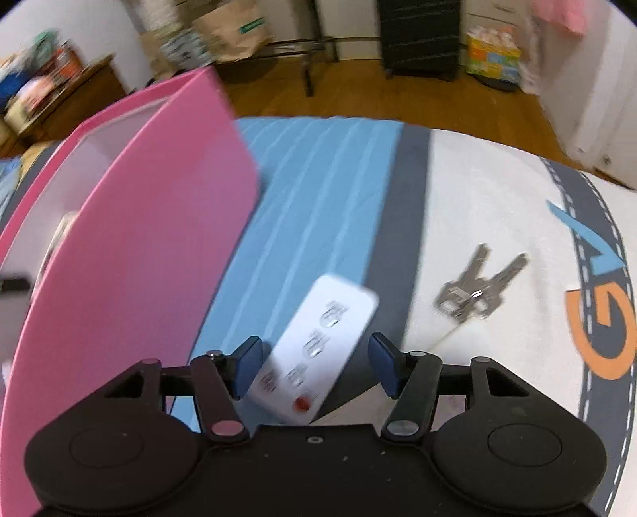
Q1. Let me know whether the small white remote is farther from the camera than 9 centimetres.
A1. Yes

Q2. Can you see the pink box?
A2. Yes

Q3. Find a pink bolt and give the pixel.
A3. Not found

